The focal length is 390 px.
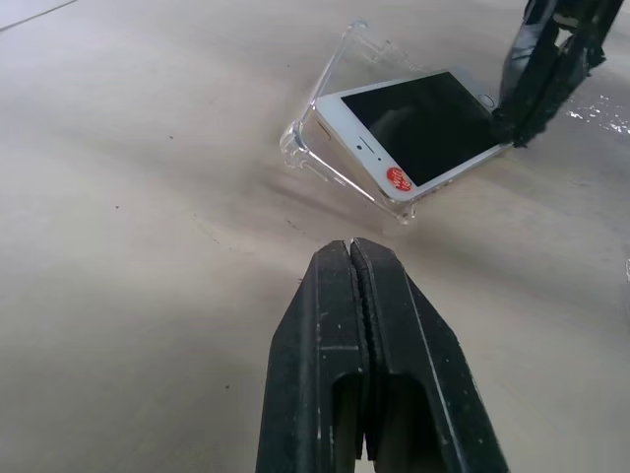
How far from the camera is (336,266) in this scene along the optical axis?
0.254 ft

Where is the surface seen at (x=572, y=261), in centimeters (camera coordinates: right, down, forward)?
(10.0, 0.9, 14.9)

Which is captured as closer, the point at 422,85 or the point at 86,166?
the point at 86,166

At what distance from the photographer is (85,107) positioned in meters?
0.151

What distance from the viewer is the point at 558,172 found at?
179 millimetres

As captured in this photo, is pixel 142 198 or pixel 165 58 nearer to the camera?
pixel 142 198

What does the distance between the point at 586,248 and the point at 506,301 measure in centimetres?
5.3

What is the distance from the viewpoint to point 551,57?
158 millimetres

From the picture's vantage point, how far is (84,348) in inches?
3.92

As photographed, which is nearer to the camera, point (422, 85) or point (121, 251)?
point (121, 251)

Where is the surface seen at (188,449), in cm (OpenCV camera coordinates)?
(-2.7, 4.5, 8.2)

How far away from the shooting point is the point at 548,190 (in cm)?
17.1

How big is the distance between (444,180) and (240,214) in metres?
0.084

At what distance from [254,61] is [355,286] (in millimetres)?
155

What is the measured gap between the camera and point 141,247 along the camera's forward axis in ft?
0.395

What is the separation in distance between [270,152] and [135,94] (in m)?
0.063

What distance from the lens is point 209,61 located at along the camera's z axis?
0.600 ft

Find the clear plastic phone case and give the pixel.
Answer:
(313, 148)
